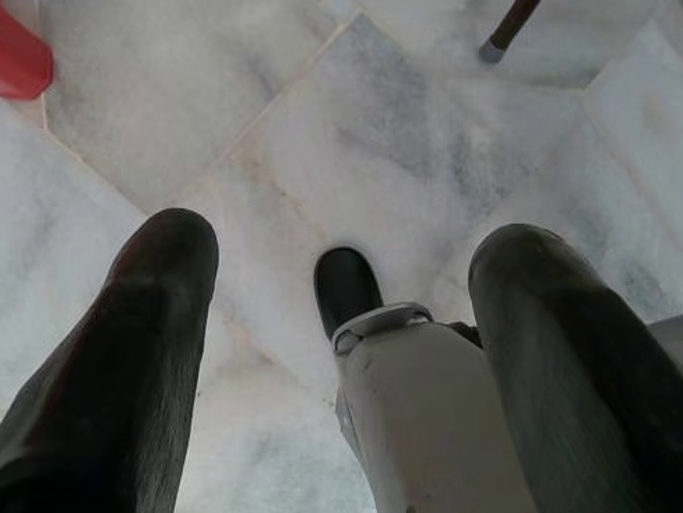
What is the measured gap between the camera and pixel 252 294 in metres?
0.644

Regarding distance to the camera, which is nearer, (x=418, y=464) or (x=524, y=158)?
(x=418, y=464)

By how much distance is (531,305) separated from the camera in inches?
3.27

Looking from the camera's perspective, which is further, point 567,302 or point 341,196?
point 341,196

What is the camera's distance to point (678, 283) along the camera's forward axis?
2.237 feet

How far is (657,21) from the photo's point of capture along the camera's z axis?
65.8 centimetres

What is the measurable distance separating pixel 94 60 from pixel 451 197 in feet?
1.441

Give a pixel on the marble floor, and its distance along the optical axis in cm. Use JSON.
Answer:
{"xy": [271, 74], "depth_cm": 63.0}

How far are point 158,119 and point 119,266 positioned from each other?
0.588m

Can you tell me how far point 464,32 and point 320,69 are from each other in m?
0.171

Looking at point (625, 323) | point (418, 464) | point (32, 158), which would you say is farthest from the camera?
point (32, 158)

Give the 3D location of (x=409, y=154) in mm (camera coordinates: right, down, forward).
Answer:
(78, -118, 646)

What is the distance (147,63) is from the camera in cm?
61.9

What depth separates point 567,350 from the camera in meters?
0.073

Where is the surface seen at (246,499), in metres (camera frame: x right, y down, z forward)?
(-0.111, 0.281, 0.659)

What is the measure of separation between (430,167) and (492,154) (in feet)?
0.238

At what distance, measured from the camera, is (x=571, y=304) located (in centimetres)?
7.8

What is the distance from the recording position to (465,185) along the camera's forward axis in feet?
2.142
